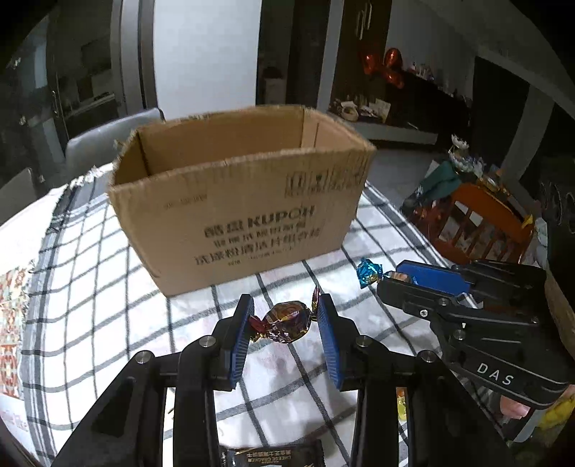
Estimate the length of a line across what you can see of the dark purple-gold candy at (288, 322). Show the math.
Physical size ~ 2.3 cm
Edges: (280, 302), (296, 340)
Size in the image = sqrt((296 - 280)**2 + (340 - 302)**2) = 41 px
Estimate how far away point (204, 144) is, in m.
0.25
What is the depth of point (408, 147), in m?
2.58
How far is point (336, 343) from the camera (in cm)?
7.8
